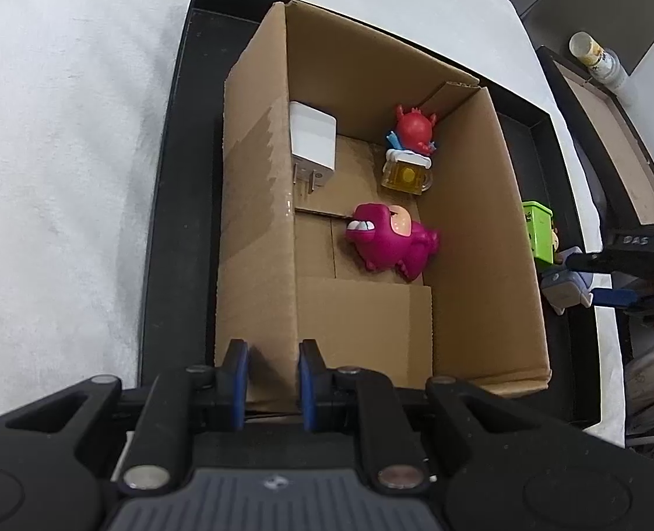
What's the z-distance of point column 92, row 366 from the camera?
0.190 meters

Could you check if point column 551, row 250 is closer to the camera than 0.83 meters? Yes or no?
yes

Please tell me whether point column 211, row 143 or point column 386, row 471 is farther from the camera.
point column 211, row 143

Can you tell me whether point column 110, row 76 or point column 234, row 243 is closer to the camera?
point column 234, row 243

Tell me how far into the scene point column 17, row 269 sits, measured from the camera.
0.183 meters

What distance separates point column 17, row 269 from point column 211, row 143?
0.139 meters

